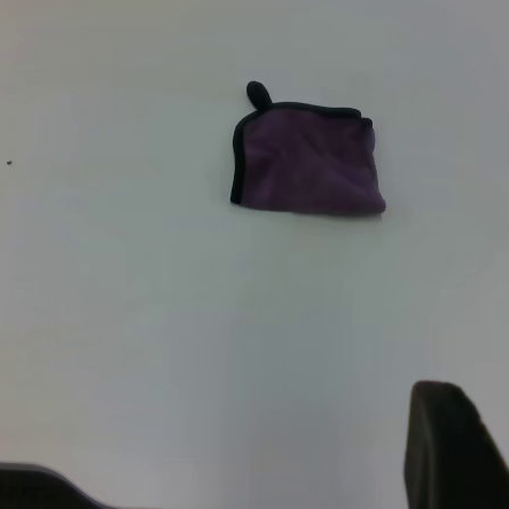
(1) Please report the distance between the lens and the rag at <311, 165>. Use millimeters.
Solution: The rag at <311, 165> sits about 581 millimeters away.
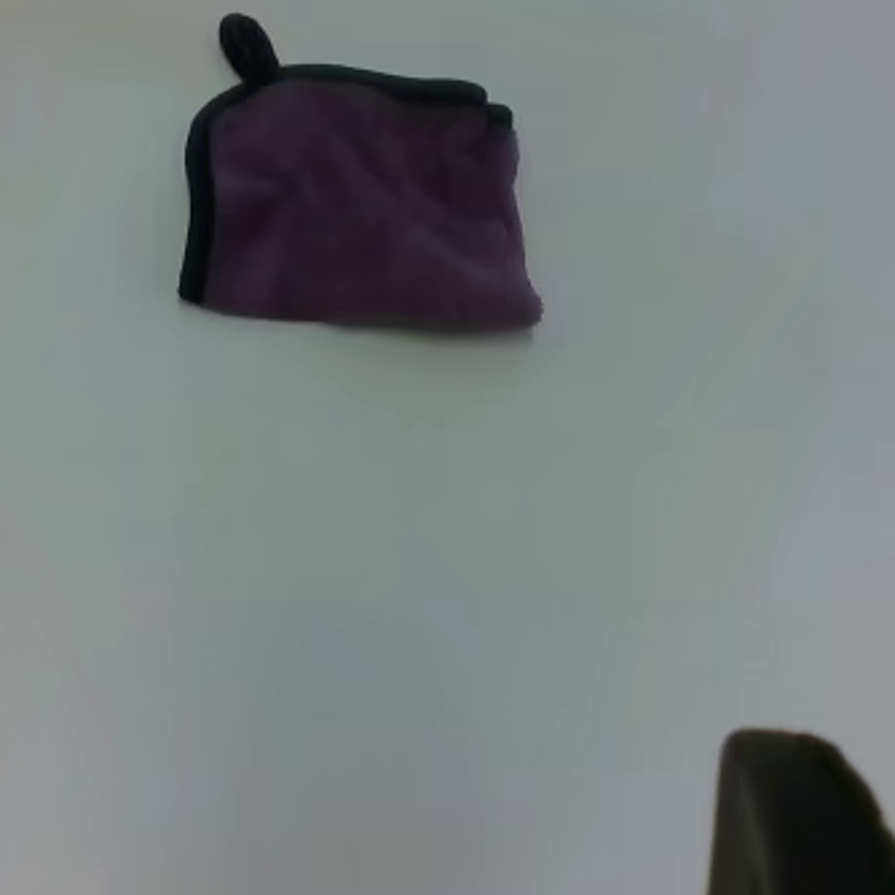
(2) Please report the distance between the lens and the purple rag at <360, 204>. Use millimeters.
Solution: The purple rag at <360, 204> sits about 580 millimeters away.
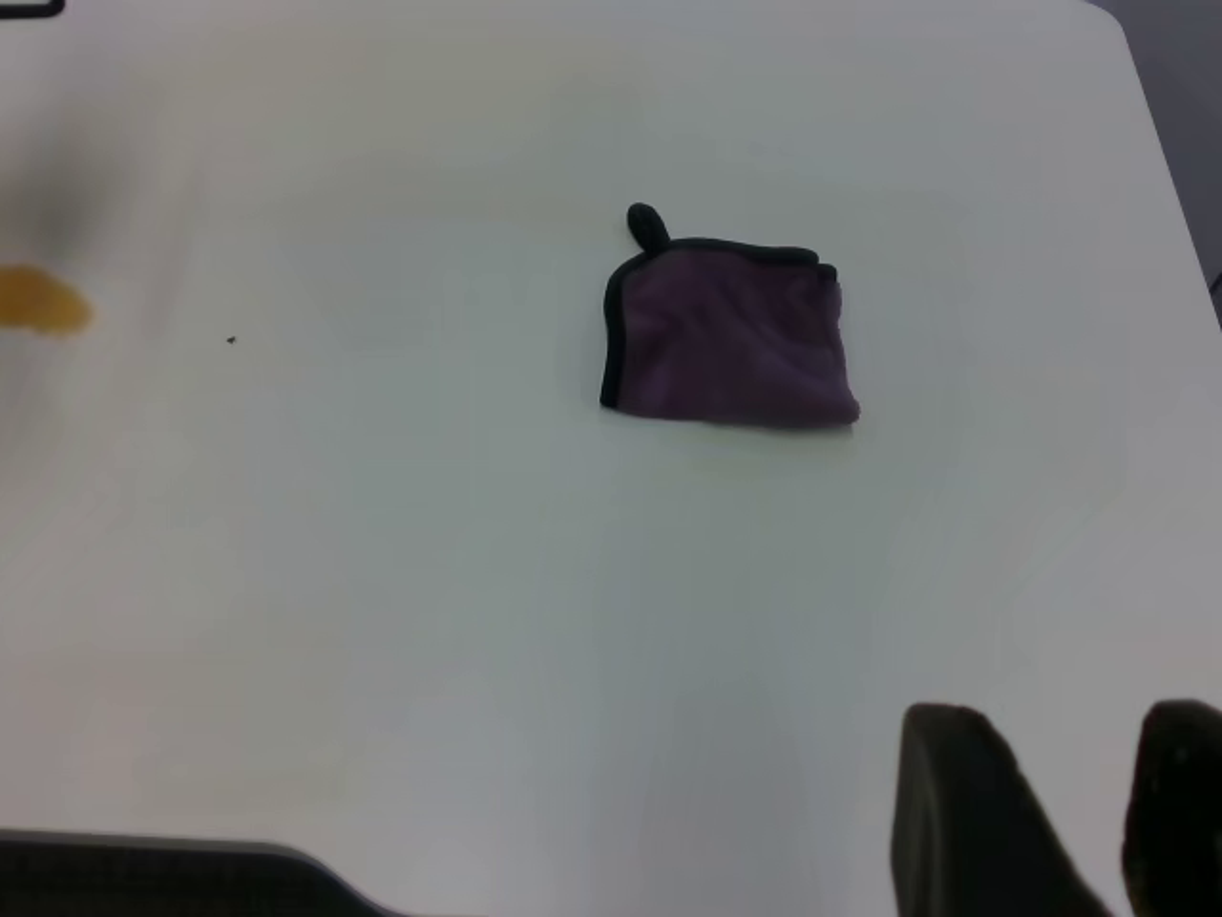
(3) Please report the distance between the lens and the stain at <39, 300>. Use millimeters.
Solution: The stain at <39, 300> sits about 591 millimeters away.
